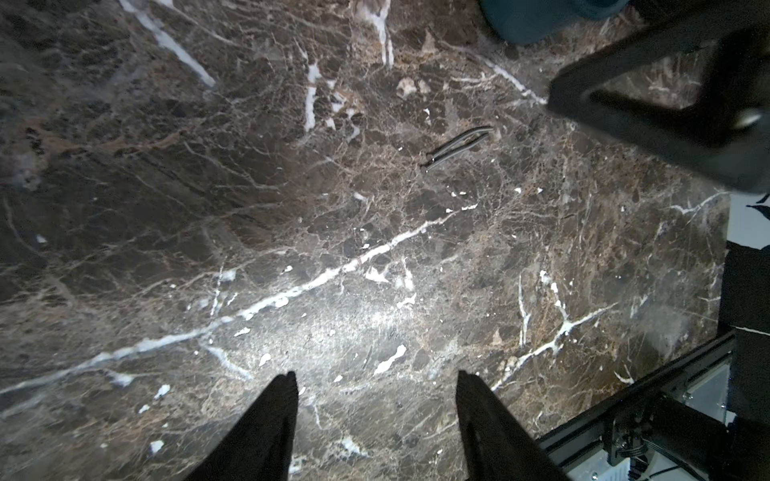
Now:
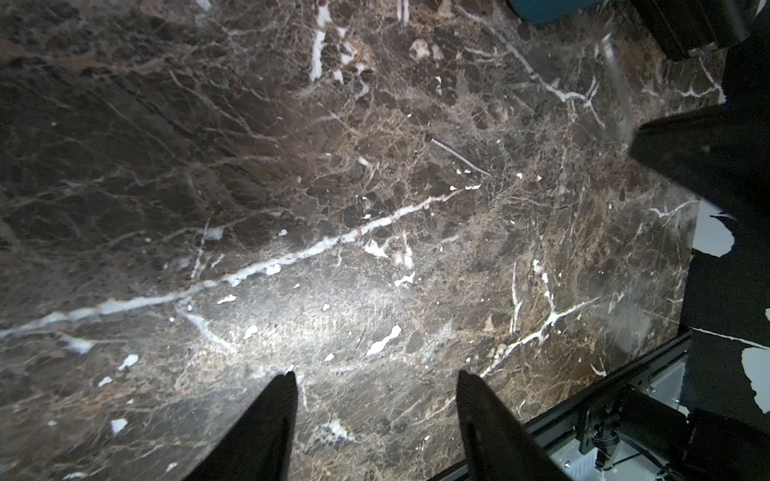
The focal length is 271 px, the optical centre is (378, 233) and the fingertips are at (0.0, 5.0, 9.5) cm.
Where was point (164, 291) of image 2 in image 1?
[189, 329]
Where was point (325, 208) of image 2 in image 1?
[326, 243]
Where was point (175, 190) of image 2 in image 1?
[193, 241]
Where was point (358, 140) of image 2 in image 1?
[352, 178]
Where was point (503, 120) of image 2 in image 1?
[496, 140]
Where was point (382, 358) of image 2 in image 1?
[389, 377]
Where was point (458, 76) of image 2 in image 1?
[446, 105]
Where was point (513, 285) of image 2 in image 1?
[519, 298]
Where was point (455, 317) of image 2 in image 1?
[460, 333]
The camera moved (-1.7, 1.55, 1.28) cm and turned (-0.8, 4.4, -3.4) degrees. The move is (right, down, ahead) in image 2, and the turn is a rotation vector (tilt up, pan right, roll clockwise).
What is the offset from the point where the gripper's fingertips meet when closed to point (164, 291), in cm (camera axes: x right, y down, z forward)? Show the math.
In image 1: (189, 329)
Lens distortion: small, but non-square pixels can throw off triangulation
Depth by eye: about 13.6 cm
Right of the camera: about -10.7 cm
Down from the camera: about 2.7 cm
Offset = (right, down, depth) - fingertips = (-10.7, 2.7, 13.6) - (0.0, 5.0, 9.5) = (-10.7, -2.3, 4.1) cm
Between the fingers? no
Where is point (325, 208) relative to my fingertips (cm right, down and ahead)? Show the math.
In image 1: (326, 243)
Lens distortion: small, but non-square pixels can throw off triangulation
Depth by eye: about 16.8 cm
Right of the camera = (x - centre x) * depth / focal length = (325 - 378) * 16.8 / 271 = -3.3 cm
Down from the camera = (y - centre y) * depth / focal length = (208 - 233) * 16.8 / 271 = -1.5 cm
Offset = (right, down, depth) - fingertips = (-3.3, -1.5, 16.8) - (0.0, 5.0, 9.5) = (-3.3, -6.5, 7.3) cm
Between the fingers? no
